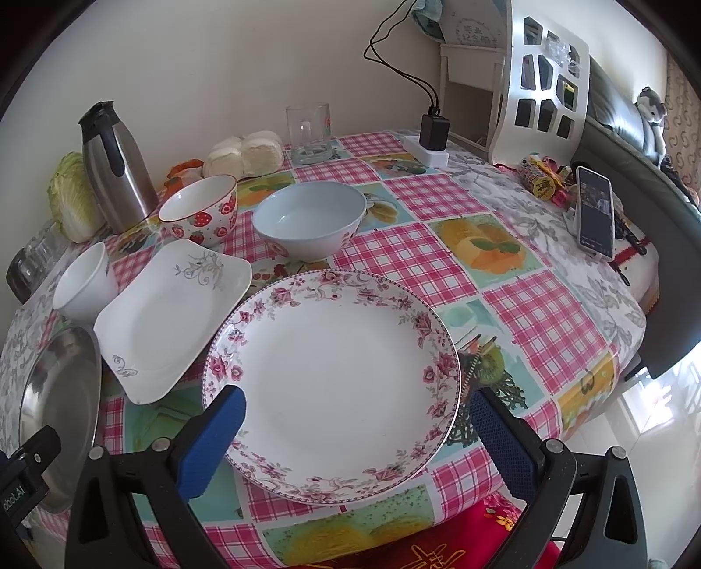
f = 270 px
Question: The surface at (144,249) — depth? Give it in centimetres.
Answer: Estimated at 31.2 centimetres.

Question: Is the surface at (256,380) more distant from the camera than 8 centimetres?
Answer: yes

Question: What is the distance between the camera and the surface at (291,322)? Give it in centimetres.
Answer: I'd estimate 21.9 centimetres.

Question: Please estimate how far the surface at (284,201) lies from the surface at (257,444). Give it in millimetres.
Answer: The distance is about 242 millimetres.

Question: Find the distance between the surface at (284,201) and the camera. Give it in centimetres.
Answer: The surface at (284,201) sits about 27.4 centimetres away.

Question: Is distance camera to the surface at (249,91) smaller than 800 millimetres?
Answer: yes

